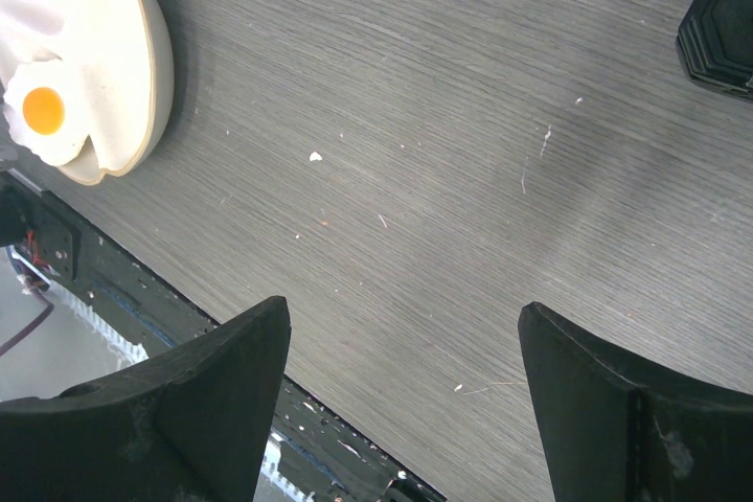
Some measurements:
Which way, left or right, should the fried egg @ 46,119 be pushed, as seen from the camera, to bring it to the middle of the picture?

right

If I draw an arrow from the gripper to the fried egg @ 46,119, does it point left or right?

left

